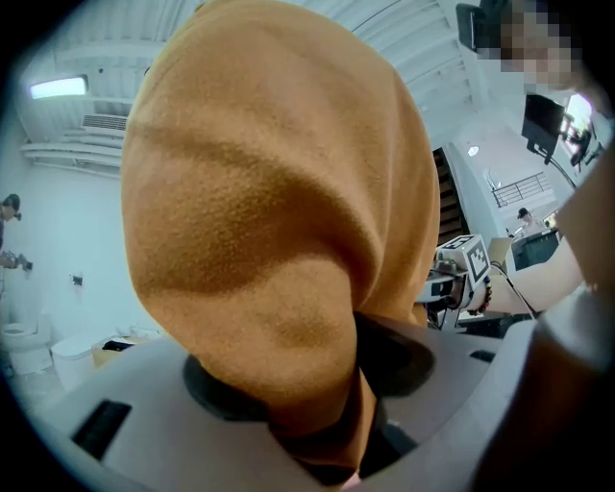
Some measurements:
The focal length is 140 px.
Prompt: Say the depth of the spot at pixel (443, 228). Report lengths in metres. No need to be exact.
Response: 2.2 m

